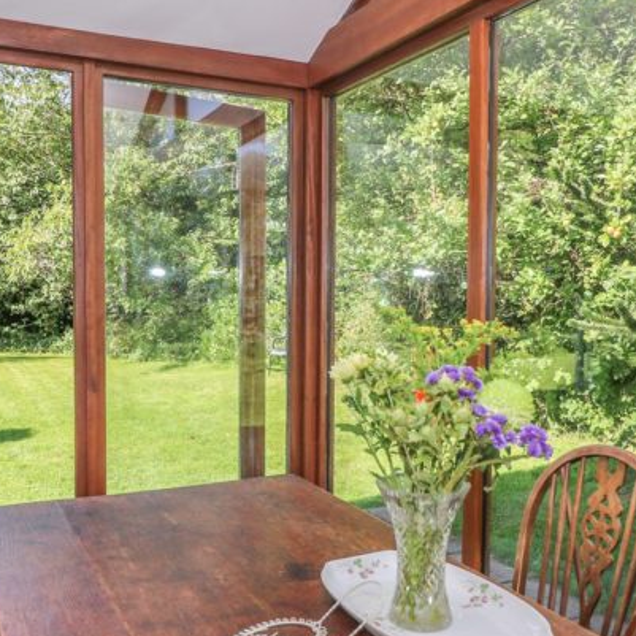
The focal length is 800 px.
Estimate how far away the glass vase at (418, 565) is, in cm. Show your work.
Edge pixels: (423, 492), (418, 632)
Physical size ≈ 22.2 cm
Apparent size = √((423 − 418)² + (632 − 492)²) = 140 px
Distance = focal length × physical size / apparent size = 800 × 22.2 / 140 = 126.9 cm
